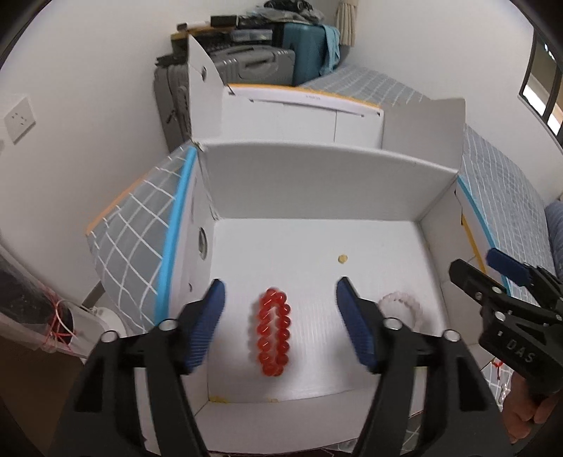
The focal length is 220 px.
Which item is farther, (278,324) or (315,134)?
(315,134)

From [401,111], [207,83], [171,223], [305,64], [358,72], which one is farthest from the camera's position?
[358,72]

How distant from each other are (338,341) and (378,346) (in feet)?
0.56

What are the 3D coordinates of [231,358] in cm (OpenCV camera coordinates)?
(-4.9, 13.2, 19.0)

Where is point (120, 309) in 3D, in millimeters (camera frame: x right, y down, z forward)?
(-216, 108, 221)

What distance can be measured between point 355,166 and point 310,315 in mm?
169

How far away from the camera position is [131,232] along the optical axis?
25.5cm

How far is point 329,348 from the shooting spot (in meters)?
0.20

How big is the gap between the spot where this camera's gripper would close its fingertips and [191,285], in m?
0.08

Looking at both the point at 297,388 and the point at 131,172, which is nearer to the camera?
the point at 297,388

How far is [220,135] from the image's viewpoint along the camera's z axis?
0.36 m

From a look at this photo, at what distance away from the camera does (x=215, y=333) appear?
20.4cm

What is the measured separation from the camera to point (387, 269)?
0.857 ft

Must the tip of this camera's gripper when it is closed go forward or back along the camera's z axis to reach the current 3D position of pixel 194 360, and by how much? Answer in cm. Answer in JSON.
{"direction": "back", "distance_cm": 6.5}

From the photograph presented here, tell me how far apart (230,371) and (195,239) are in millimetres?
139

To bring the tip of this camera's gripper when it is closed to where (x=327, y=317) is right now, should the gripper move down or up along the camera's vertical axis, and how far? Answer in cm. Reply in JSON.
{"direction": "down", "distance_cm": 6.2}

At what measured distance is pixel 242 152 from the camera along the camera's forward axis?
0.19 meters

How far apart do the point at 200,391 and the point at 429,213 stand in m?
0.39

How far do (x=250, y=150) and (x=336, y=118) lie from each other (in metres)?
0.29

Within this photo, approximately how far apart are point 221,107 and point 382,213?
0.33 m

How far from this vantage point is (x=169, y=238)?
127mm

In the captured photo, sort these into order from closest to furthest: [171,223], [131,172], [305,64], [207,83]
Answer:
1. [171,223]
2. [207,83]
3. [131,172]
4. [305,64]

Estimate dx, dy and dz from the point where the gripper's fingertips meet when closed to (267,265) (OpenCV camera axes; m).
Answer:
(-0.013, 0.006, 0.119)

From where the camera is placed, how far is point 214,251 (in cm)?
25.2

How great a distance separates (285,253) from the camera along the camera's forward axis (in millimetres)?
260

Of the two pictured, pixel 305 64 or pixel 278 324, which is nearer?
pixel 278 324

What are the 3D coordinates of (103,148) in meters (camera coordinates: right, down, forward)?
(-0.530, -0.249, 0.456)
